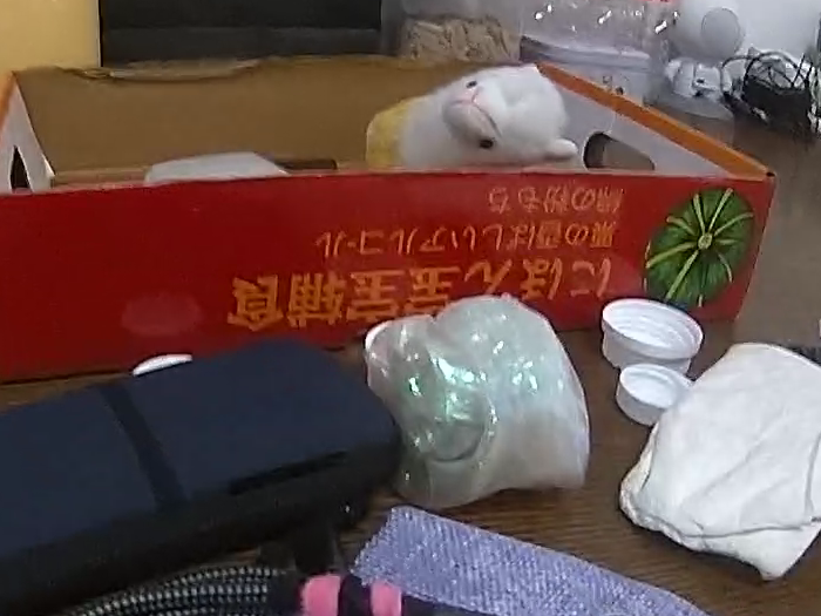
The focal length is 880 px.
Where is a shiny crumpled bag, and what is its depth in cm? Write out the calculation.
Location: (476, 399)
Endpoints: (453, 302), (504, 491)
Span in pixels = √((504 - 453)² + (491 - 302)²) = 196 px
Physical span ≈ 5.4 cm
Distance from the camera = focal length × physical span / span in pixels = 880 × 5.4 / 196 = 24.2 cm
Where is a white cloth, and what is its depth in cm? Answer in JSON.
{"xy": [759, 472], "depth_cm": 24.3}
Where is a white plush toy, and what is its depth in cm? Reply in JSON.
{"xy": [483, 113], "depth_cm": 35.7}
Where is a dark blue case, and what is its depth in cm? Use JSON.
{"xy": [124, 466], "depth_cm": 21.4}
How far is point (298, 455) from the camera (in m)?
0.221
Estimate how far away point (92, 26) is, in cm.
52.8
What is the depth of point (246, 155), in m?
0.397
